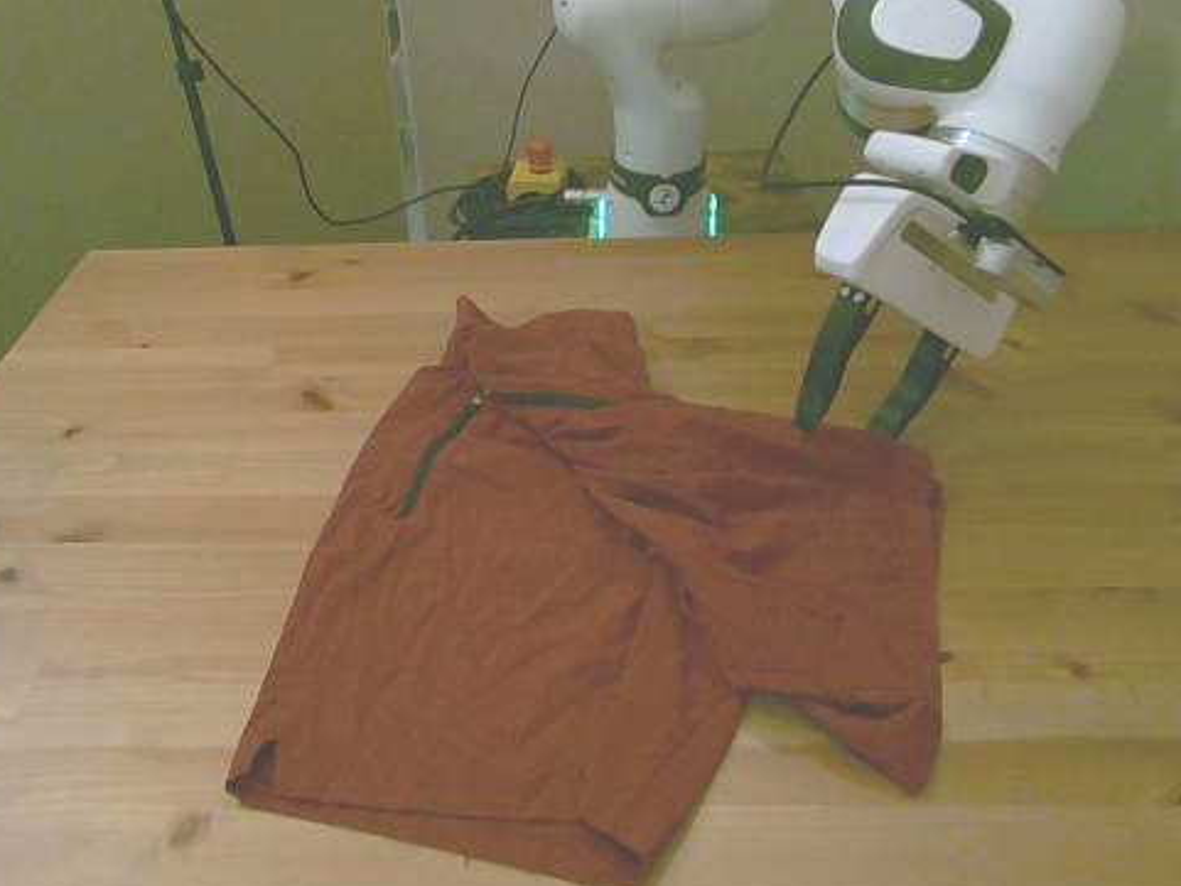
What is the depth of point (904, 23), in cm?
63.4
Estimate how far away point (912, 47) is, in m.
0.63
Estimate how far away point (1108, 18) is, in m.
0.61
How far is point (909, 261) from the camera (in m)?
0.62
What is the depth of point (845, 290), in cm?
63.6
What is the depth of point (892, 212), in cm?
59.3
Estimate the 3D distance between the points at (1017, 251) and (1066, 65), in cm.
15.0
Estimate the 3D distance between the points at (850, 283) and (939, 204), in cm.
7.3
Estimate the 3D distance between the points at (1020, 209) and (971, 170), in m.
0.05
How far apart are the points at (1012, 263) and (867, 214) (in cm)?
15.8
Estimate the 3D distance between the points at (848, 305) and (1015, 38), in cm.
20.3
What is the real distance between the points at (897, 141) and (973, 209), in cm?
6.9
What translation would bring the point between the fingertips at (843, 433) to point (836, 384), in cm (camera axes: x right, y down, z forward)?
-1.8, -3.8, -4.0
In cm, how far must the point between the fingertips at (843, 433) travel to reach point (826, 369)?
6.5
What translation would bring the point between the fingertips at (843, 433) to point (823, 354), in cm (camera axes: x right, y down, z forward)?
-2.5, -5.7, -3.3
